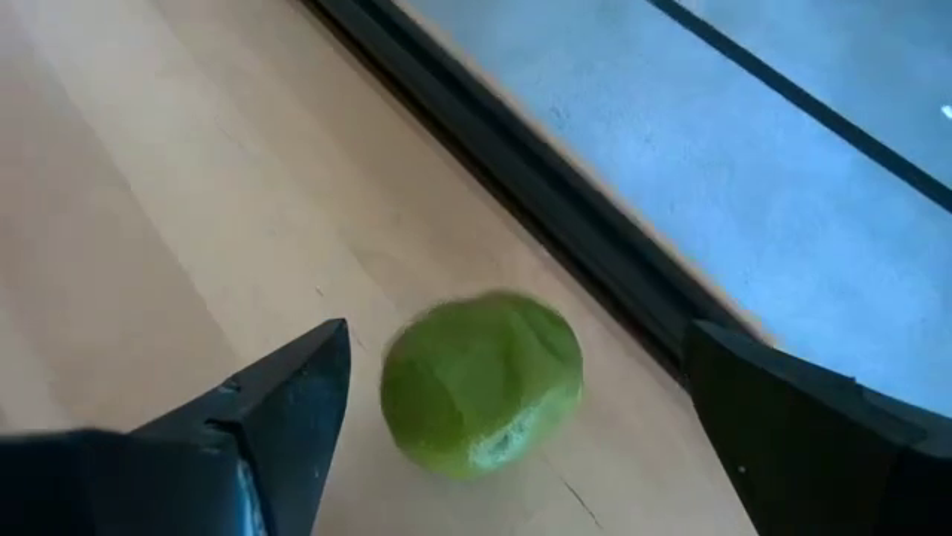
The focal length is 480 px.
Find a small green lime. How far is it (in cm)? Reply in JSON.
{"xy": [481, 384], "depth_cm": 10.8}
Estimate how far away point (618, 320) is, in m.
0.156
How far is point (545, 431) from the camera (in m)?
0.119
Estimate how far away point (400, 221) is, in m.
0.168
